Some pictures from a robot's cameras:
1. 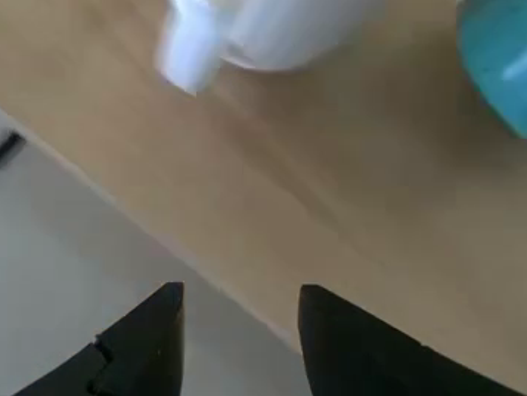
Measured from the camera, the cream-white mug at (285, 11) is 6 inches away.
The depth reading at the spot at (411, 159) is 9 inches.
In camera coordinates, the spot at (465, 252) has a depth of 9 inches.
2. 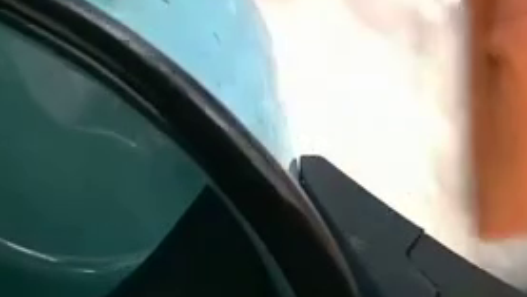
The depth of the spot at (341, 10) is 9 inches.
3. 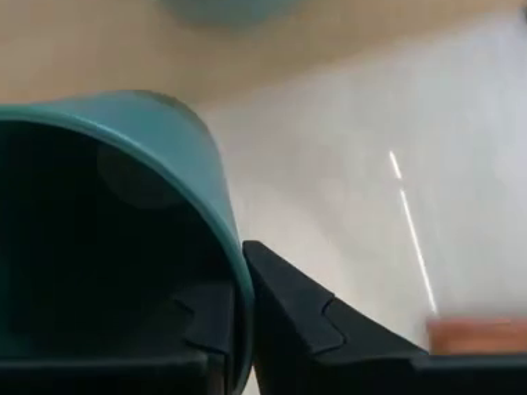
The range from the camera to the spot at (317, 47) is 9 inches.
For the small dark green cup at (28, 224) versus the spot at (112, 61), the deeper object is the spot at (112, 61).
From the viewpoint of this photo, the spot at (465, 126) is 14 inches away.
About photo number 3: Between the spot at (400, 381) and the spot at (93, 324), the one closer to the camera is the spot at (400, 381).
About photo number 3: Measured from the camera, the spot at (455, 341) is 15 inches away.
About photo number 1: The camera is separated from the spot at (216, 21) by 5 inches.
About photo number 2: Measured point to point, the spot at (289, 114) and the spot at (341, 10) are 2 inches apart.
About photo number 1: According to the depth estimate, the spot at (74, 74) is 7 inches from the camera.
